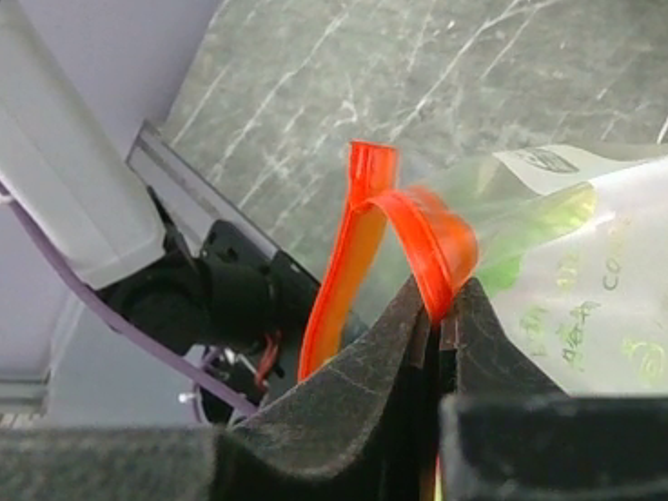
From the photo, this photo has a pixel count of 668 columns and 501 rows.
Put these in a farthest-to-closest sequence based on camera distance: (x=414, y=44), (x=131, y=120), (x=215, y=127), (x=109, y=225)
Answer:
(x=131, y=120)
(x=215, y=127)
(x=414, y=44)
(x=109, y=225)

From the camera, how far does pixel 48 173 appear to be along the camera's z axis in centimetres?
44.4

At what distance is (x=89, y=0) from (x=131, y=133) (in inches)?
5.45

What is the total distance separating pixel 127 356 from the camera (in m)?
0.770

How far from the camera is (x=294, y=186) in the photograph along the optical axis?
25.19 inches

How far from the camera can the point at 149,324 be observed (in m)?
0.535

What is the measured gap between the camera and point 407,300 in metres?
0.132

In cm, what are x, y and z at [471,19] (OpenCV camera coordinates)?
(9.5, -16.0, 52.9)

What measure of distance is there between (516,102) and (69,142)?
25.9cm

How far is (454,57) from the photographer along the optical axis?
53.4 centimetres

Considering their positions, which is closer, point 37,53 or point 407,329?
point 407,329

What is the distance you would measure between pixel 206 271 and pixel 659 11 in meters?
0.342

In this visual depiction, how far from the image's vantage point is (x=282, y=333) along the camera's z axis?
0.600 m

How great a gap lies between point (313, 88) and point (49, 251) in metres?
0.251

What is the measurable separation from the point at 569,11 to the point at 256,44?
33.3cm

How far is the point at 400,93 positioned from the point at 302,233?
135mm

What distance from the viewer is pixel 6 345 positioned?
0.857m

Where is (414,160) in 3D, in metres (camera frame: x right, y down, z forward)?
(0.057, -0.063, 0.545)

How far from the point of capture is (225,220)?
0.697 m

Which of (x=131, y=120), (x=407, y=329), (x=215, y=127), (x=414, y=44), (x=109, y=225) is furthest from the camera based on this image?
(x=131, y=120)

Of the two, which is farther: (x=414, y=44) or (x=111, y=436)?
(x=414, y=44)

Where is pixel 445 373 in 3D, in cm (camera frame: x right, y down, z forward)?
(1.4, 1.5, 9.8)
